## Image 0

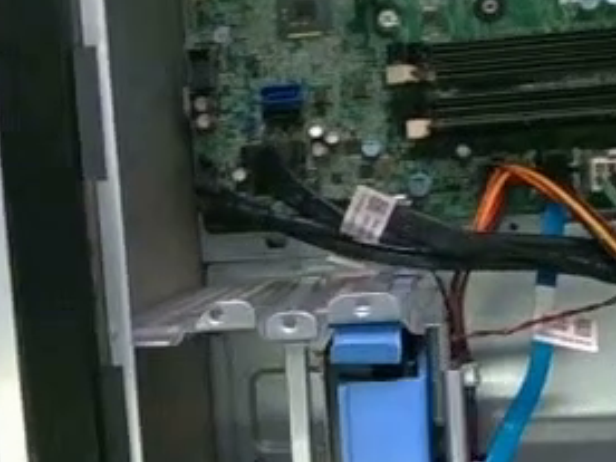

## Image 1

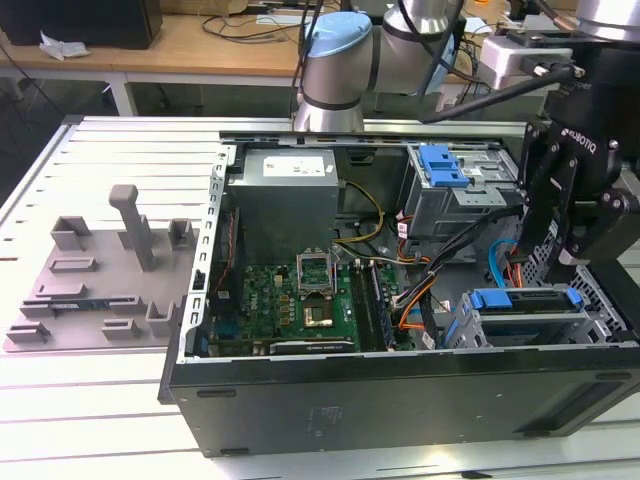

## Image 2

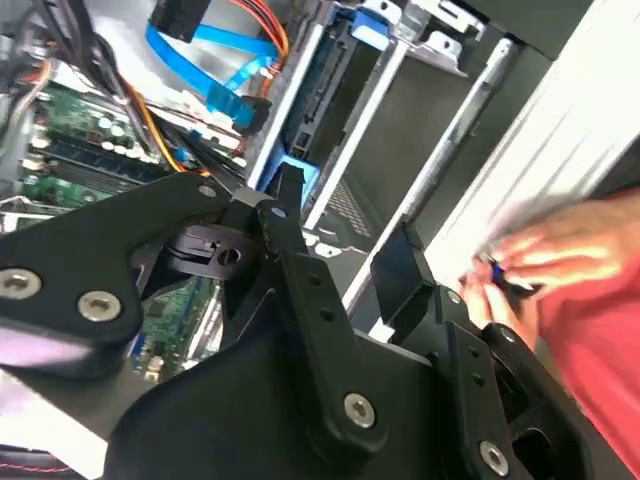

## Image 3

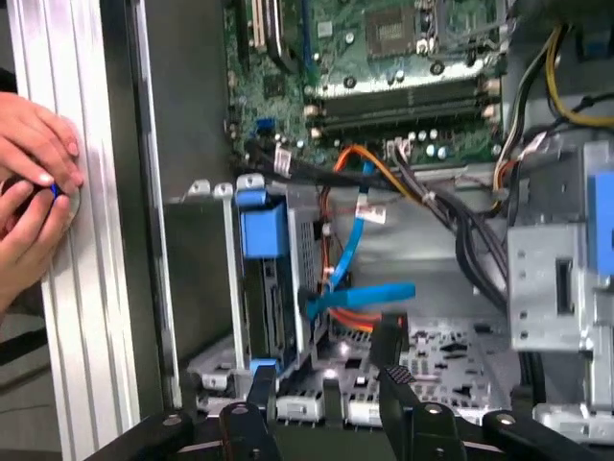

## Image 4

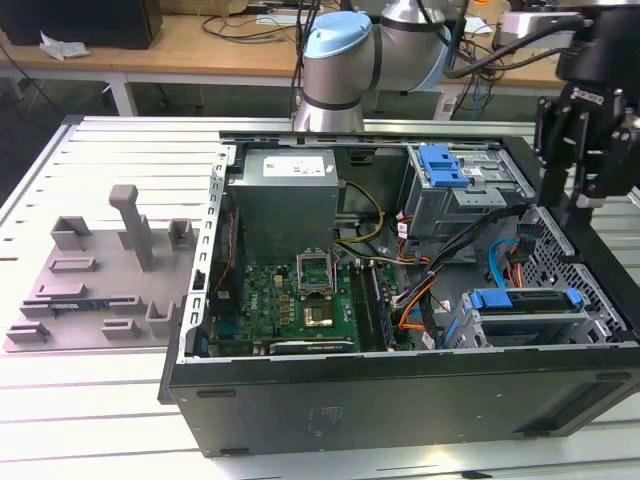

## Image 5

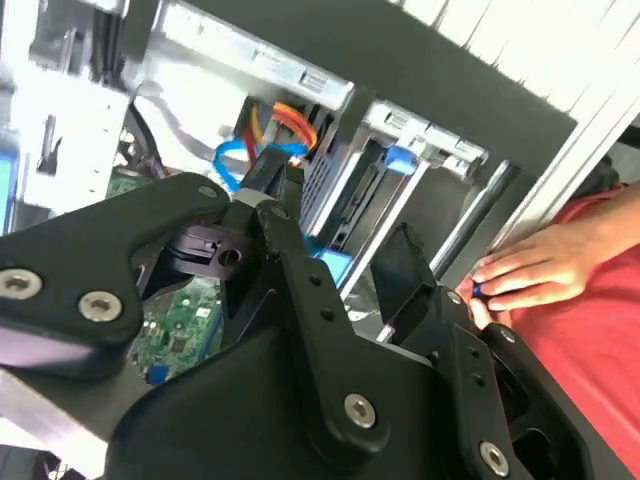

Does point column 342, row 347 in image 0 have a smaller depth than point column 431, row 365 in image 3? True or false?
True

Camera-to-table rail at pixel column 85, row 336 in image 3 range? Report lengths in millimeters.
475 mm

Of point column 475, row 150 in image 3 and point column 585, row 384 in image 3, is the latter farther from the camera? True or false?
False

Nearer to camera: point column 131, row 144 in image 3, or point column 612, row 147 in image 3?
Point column 612, row 147 in image 3

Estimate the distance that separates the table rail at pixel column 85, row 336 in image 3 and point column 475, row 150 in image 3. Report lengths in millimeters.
491 mm

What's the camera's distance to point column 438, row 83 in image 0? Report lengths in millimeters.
341 mm

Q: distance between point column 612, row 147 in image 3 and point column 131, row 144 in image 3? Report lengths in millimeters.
252 mm

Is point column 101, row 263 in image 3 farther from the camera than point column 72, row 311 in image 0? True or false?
True

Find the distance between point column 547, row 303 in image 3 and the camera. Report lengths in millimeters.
185 mm

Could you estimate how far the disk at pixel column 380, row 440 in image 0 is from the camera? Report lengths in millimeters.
216 mm

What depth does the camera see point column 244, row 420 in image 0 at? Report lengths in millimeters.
381 mm

